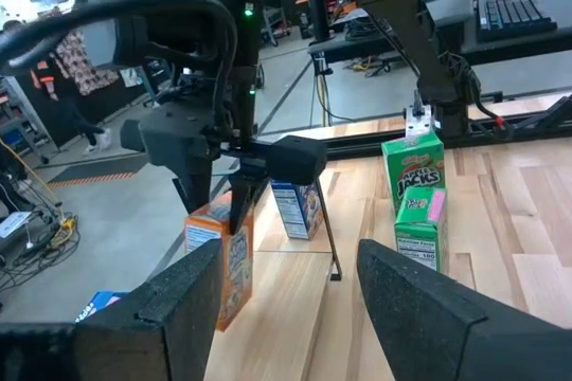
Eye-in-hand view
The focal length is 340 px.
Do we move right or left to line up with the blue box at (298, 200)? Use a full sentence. Compared with the jaws, the blue box at (298, 200) is off to the right.
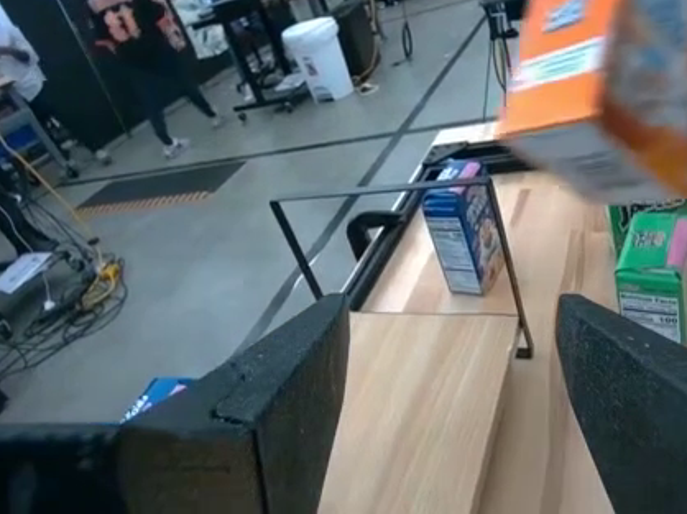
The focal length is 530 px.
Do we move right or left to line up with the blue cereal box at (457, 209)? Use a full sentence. Compared with the jaws, the blue cereal box at (457, 209) is off to the right.
